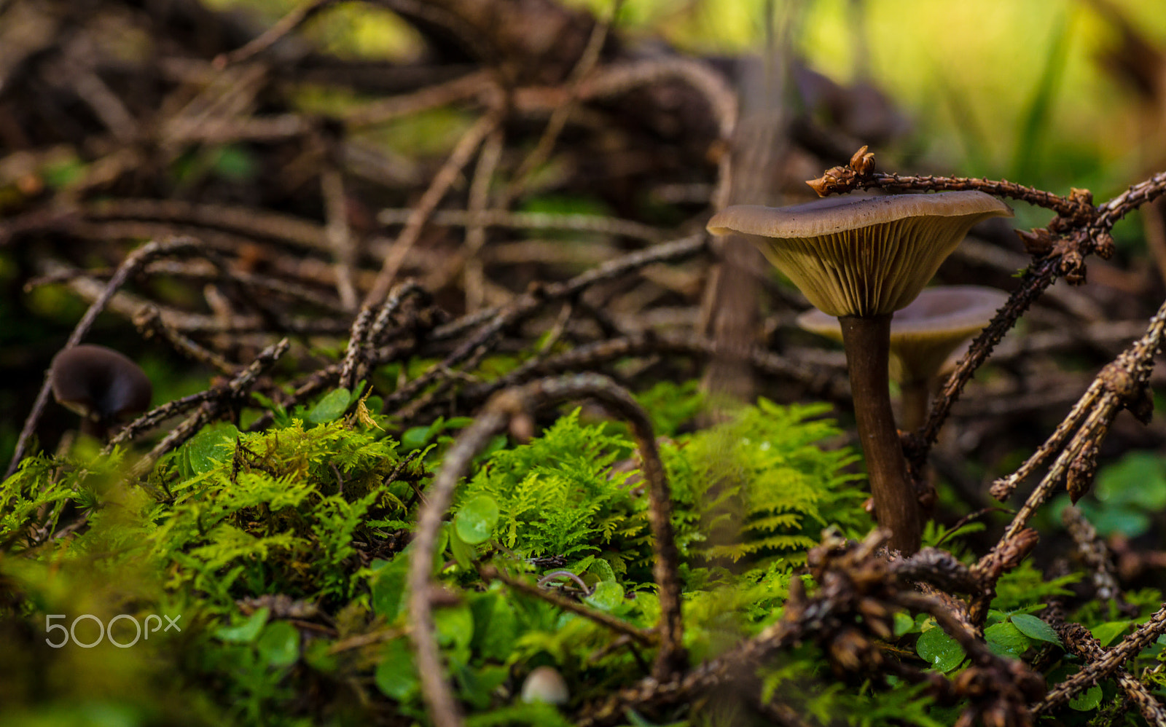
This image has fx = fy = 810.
Operator: camera to the mushroom located at <866, 296> distance pls
(in inches)
Robot: 4.3 inches.
Operator: Give the depth of the second mushroom cap located at <926, 325> relative to the camera. (in inches)
Robot: 5.0 inches.
Operator: camera to the small dark mushroom located at <99, 386> distance pls
(in inches)
Robot: 5.1 inches.
